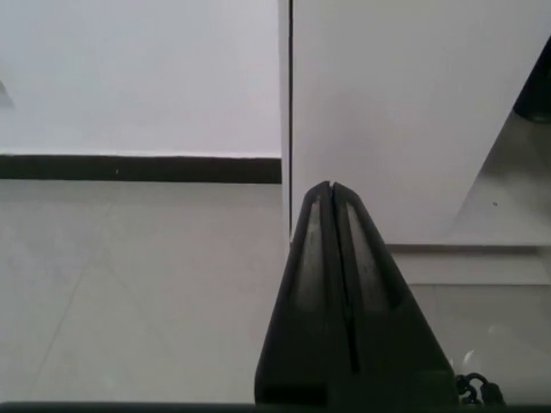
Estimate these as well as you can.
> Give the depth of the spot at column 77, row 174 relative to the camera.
854 mm
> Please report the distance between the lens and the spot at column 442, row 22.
348 mm
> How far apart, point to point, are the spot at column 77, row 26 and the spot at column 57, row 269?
443 mm
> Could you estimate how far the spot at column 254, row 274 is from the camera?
722 mm
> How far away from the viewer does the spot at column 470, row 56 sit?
370 mm
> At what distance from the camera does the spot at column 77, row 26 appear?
648 mm
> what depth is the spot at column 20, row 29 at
656 mm
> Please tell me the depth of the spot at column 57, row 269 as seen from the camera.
738 mm
